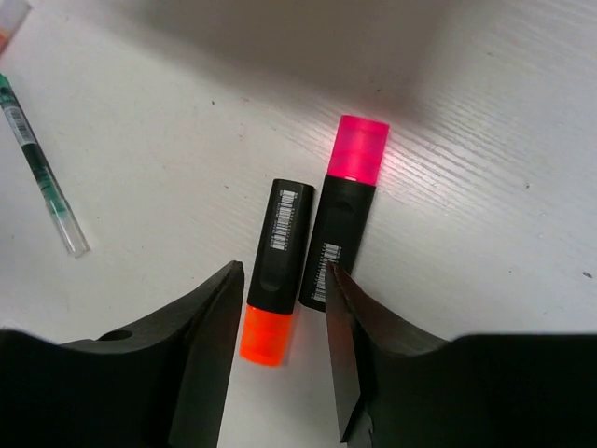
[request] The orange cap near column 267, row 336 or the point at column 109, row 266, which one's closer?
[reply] the orange cap near column 267, row 336
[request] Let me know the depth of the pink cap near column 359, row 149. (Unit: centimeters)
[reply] roughly 18.5 centimeters
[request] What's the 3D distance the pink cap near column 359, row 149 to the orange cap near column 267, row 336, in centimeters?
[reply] roughly 11.4 centimeters
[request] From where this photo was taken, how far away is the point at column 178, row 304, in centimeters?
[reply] roughly 9.6 centimeters
